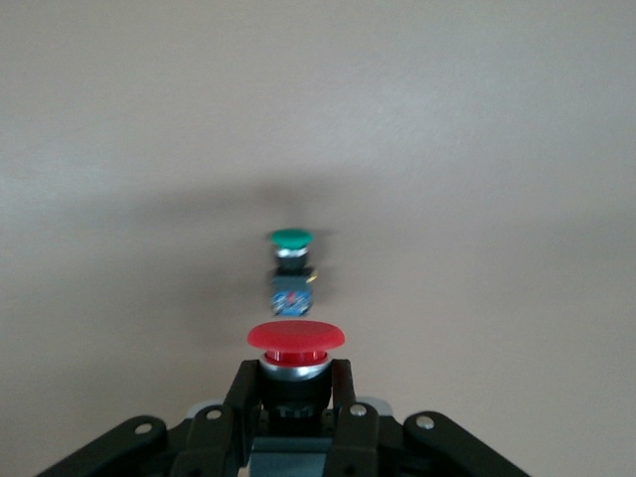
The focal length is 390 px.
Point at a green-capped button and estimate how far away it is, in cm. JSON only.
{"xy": [294, 238], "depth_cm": 34.9}
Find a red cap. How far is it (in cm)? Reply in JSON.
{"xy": [292, 343], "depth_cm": 14.5}
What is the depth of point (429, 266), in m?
0.380
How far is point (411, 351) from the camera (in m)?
0.400
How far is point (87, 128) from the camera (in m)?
0.355
